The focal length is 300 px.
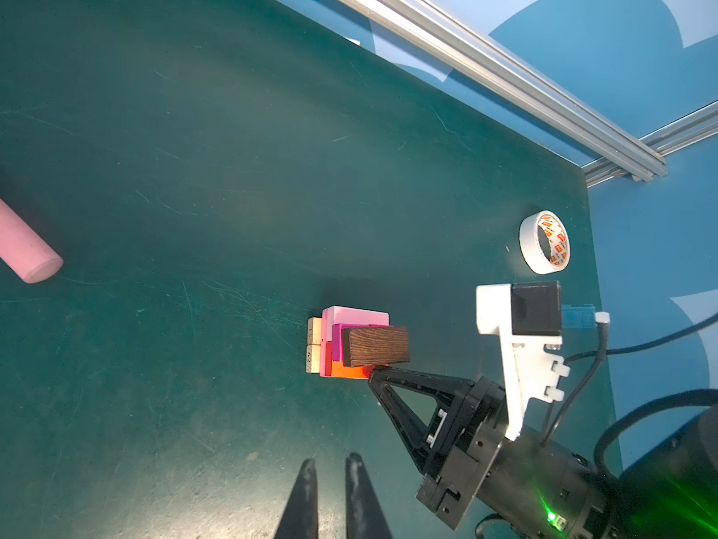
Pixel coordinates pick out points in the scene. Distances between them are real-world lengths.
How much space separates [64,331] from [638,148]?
2.730 ft

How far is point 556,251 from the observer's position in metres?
0.535

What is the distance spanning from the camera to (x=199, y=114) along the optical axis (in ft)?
0.936

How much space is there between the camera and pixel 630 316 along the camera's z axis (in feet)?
1.915

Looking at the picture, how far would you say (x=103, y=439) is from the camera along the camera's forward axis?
0.196 metres

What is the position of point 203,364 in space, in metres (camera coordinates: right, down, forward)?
(-0.134, 0.076, 0.241)

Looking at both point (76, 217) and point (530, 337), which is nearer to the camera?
point (530, 337)

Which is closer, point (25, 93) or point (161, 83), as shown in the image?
point (25, 93)

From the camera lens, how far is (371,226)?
364 mm

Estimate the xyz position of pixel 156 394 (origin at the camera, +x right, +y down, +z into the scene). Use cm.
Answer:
(-16.1, 9.3, 21.9)

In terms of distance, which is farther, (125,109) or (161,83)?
(161,83)

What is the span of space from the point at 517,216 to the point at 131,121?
0.525 m

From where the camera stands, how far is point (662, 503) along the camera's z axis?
151 mm

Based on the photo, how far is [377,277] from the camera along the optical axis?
35.4cm

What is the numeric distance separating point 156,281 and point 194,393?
9.2 centimetres

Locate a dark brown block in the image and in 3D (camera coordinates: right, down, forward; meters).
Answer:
(376, 346), at (0.013, 0.061, 0.249)

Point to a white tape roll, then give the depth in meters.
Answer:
(544,242), 0.538 meters

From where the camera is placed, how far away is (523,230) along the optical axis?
50.8cm

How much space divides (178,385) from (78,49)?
27.5cm
